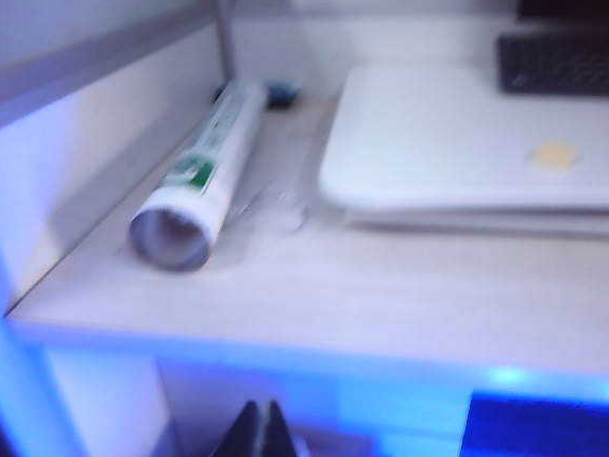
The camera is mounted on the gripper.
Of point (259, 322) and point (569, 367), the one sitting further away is point (259, 322).
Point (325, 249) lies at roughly 44.7 centimeters from the camera.
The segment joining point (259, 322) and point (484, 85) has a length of 50.5 centimeters.
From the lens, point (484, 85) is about 68.0 centimeters away.
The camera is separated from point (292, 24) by 82.8 centimeters.
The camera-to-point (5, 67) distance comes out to 38.2 centimeters.
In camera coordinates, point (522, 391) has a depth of 32.7 centimeters.
